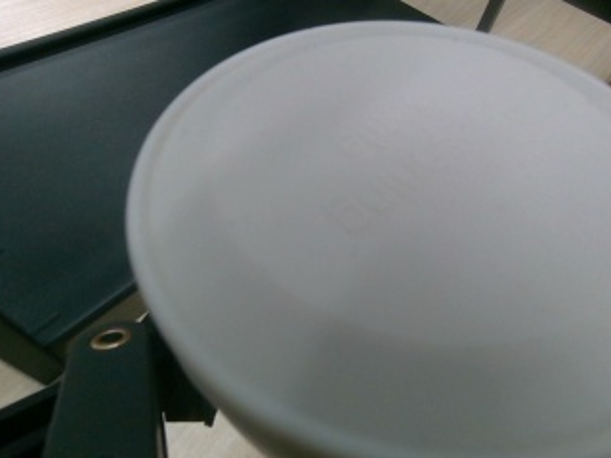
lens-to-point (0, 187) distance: 228 millimetres
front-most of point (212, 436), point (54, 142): Point (212, 436)
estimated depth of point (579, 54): 416 millimetres
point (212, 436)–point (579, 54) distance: 485 millimetres
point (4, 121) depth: 257 millimetres
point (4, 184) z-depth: 230 millimetres
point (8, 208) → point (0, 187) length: 16 millimetres
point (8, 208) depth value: 221 millimetres
